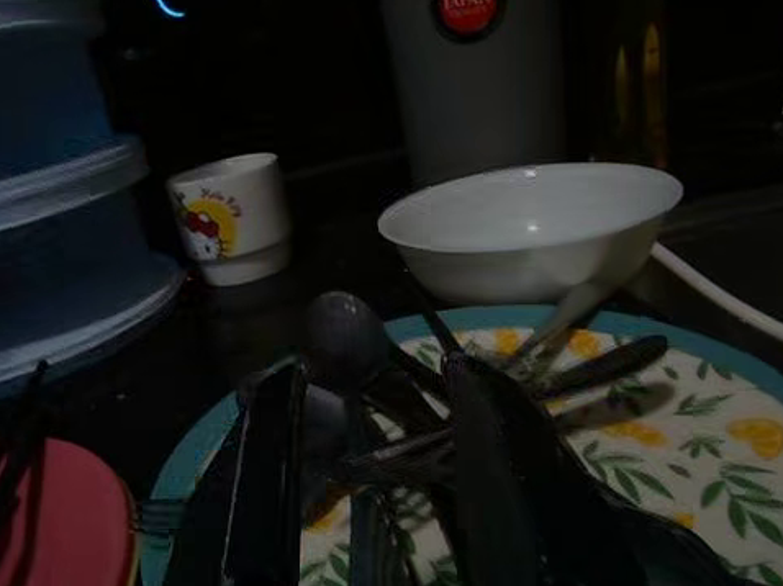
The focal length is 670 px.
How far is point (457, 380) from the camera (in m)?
0.108
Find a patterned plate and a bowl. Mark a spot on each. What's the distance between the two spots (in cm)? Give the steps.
Patterned plate: at (710, 441), depth ≈ 20.5 cm
Bowl: at (549, 210), depth ≈ 41.0 cm
Gap across the image ≈ 9.4 cm
Depth gap = 41.0 − 20.5 = 20.5 cm
Straight-line distance = √(gap across the image² + depth gap²) = √(9.4² + 20.5²) = 22.6 cm
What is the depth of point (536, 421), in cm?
8.6
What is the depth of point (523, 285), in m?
0.311
